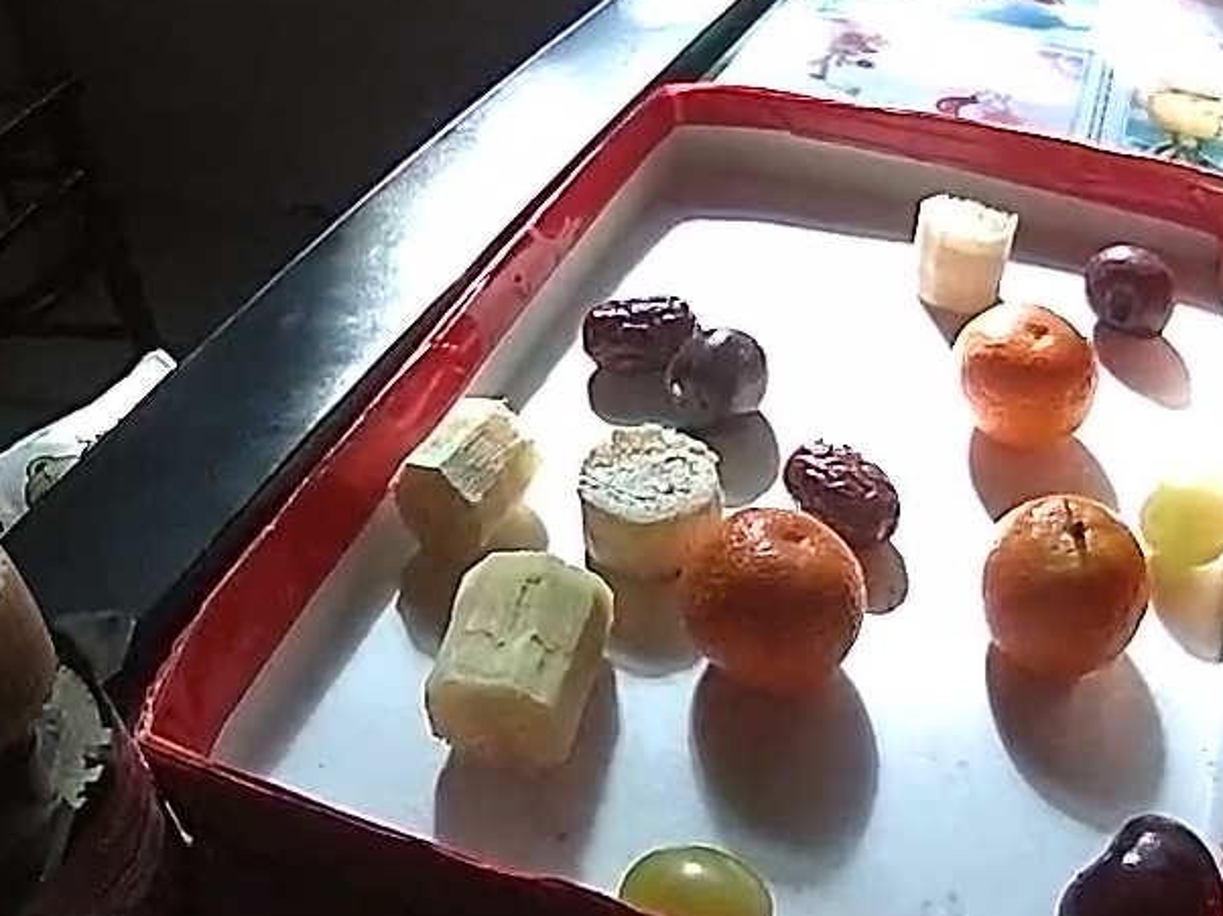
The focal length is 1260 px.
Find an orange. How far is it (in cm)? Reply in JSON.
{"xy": [775, 602], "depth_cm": 22.9}
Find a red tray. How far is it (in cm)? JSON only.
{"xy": [277, 720], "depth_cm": 26.4}
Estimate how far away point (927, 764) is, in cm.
23.3
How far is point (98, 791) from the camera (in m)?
0.197
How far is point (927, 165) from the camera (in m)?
0.372
